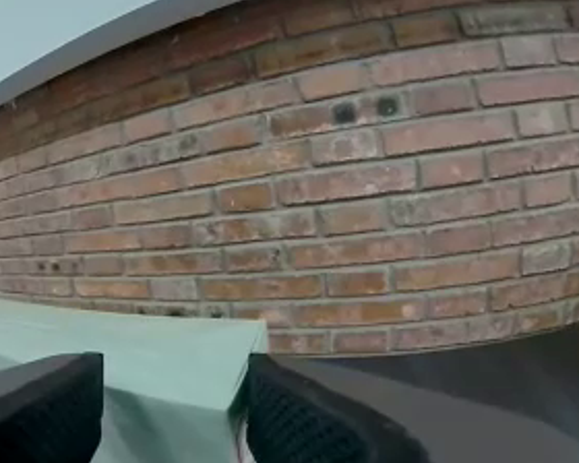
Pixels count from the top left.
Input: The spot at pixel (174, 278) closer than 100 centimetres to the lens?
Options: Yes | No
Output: Yes
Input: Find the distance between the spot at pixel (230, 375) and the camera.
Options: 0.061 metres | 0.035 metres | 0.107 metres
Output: 0.107 metres
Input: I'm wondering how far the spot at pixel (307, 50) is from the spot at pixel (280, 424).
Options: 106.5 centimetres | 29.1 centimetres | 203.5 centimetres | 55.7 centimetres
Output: 55.7 centimetres
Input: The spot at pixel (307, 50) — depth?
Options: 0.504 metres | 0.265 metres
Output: 0.504 metres
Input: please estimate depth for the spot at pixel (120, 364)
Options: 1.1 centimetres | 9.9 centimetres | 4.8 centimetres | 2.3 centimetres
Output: 9.9 centimetres
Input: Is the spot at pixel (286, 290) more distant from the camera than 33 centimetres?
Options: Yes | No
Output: Yes
